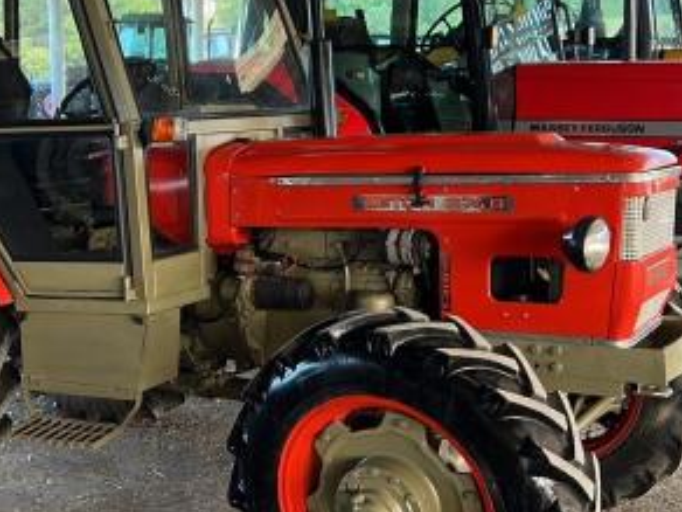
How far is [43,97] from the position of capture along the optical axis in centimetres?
344

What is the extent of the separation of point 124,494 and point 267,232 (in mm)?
1071

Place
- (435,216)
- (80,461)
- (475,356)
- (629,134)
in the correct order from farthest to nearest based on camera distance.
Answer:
(629,134), (80,461), (435,216), (475,356)

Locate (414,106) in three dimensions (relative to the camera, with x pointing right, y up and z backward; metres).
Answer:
(0.34, 0.72, -5.60)

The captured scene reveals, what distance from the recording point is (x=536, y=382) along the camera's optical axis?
272 centimetres

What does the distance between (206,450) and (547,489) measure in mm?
1952

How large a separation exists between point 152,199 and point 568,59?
376cm

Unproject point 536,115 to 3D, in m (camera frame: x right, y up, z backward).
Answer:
(0.90, 0.66, -5.56)

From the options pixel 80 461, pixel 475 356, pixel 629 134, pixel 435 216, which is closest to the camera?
pixel 475 356

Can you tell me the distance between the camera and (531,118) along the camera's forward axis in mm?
5555

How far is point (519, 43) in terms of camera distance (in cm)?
578

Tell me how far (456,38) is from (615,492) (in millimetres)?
2458

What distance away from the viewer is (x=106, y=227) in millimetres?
3293

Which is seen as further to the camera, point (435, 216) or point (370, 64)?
point (370, 64)

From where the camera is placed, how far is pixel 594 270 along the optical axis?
3035 millimetres

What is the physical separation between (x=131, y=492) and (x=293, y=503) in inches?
45.7

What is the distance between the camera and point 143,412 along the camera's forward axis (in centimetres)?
395

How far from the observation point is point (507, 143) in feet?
10.5

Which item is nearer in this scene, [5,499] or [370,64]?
[5,499]

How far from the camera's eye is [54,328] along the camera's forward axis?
3.34 m

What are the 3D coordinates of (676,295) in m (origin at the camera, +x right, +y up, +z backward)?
(1.03, -0.12, -3.73)

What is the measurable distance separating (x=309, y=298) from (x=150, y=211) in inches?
22.2

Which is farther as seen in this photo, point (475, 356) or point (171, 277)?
point (171, 277)
